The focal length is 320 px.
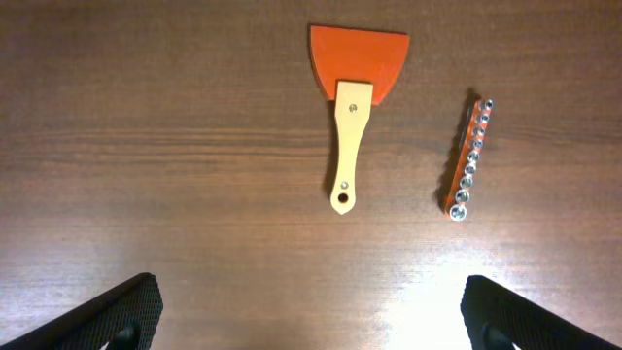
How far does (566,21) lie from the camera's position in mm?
307

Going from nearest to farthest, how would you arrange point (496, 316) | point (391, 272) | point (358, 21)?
1. point (496, 316)
2. point (358, 21)
3. point (391, 272)

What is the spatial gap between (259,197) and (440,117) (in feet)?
0.675

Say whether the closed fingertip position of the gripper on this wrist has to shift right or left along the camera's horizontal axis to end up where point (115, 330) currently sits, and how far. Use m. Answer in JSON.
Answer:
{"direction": "left", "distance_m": 0.046}

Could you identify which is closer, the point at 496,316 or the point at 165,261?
the point at 496,316

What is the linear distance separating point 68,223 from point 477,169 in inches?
17.56

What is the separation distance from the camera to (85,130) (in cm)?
33.7

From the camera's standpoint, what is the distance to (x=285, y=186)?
0.334 metres

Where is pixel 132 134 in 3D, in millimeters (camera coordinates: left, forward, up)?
(188, 335, 42)

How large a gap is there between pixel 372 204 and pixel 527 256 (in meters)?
0.173

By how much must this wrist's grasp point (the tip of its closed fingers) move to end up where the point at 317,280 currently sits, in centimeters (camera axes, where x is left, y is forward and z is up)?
(-1.0, 24.7, -8.1)

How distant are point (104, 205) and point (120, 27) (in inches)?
7.49

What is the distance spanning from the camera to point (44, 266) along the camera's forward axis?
0.354 metres

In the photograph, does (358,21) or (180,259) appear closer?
(358,21)

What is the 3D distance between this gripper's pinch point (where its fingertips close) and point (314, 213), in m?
0.241

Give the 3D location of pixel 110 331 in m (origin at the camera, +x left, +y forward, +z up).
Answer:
(0.046, 0.072, -0.036)

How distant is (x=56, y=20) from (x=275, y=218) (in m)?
0.309

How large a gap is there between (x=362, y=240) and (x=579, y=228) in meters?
0.226

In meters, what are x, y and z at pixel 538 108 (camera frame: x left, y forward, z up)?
(-0.233, 0.316, 0.066)

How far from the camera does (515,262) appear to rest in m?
0.332

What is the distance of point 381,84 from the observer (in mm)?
310

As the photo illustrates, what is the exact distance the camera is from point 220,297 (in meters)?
0.349

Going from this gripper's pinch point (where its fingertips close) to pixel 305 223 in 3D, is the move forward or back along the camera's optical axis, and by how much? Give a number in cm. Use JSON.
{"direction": "forward", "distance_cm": 24.2}

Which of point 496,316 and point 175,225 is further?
point 175,225

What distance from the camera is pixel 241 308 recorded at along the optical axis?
0.349m

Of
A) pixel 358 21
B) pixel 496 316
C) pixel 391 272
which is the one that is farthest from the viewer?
pixel 391 272

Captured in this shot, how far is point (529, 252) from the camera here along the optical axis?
1.084ft
